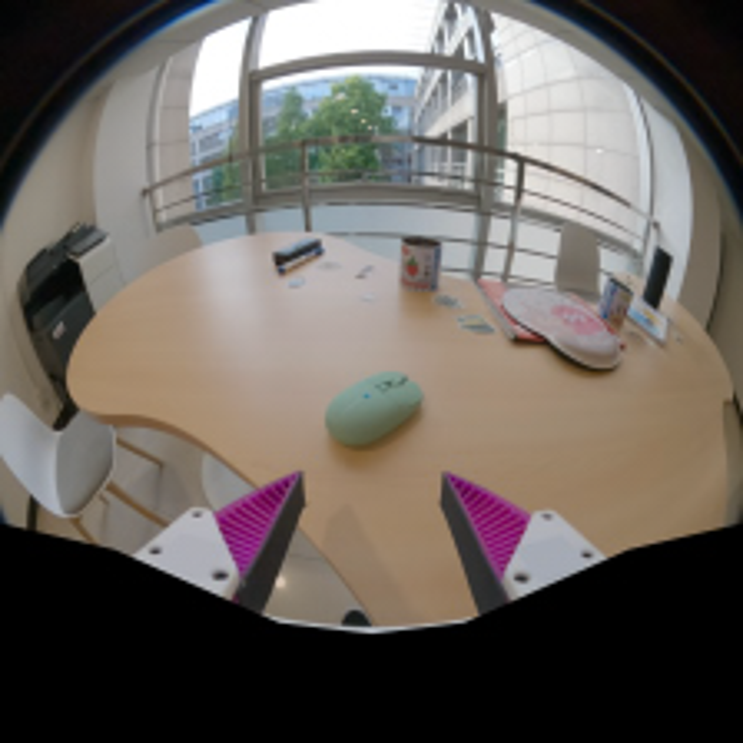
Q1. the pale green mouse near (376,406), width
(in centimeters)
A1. 5.1 centimetres

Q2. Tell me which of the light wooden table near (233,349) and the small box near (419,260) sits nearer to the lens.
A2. the light wooden table

